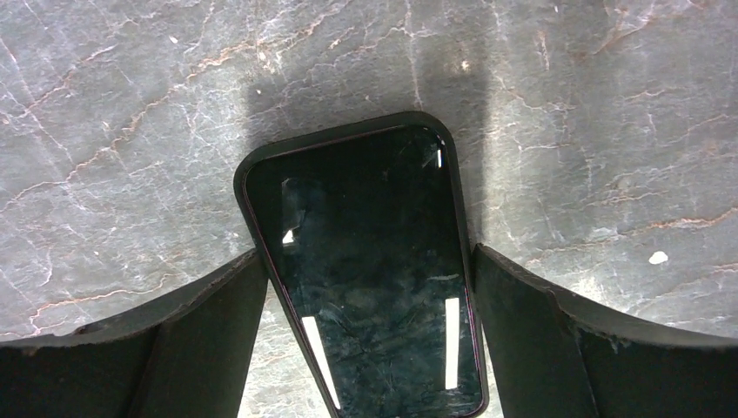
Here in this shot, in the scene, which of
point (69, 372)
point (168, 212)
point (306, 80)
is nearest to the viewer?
point (69, 372)

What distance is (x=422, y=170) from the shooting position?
0.420ft

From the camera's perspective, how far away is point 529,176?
139mm

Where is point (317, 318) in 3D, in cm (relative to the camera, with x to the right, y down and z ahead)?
(-2.3, 4.4, 15.1)

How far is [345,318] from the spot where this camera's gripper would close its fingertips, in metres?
0.03

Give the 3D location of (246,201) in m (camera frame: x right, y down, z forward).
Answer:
(-0.044, -0.003, 0.128)

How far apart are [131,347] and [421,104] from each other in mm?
104

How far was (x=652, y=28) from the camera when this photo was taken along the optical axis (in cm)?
11.7

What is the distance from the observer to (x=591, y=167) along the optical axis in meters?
0.14

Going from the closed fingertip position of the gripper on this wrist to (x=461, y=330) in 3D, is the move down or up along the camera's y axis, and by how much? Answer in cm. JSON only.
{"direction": "down", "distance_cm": 3.2}

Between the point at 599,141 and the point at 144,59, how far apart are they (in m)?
0.16

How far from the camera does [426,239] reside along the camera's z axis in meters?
0.14

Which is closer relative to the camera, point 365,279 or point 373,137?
point 373,137

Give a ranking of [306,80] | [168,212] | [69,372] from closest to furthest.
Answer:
1. [69,372]
2. [306,80]
3. [168,212]

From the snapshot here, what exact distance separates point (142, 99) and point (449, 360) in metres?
0.16

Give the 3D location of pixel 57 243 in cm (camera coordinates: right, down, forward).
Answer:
(-12.7, 1.3, 14.8)

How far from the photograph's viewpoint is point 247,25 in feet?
0.38

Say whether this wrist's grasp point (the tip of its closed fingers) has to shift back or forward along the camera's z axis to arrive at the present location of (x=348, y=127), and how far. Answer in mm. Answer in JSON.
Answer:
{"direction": "back", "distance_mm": 23}

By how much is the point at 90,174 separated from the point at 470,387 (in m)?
0.18

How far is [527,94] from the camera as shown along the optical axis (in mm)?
126

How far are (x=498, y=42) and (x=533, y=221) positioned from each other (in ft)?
0.23

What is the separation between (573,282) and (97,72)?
0.20 metres

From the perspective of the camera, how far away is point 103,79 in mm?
122

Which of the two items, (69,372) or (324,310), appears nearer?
(69,372)

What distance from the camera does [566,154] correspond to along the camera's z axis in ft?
0.44

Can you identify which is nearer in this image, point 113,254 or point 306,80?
point 306,80

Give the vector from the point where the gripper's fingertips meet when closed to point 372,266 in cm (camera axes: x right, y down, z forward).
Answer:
(0.1, 0.2, -0.8)
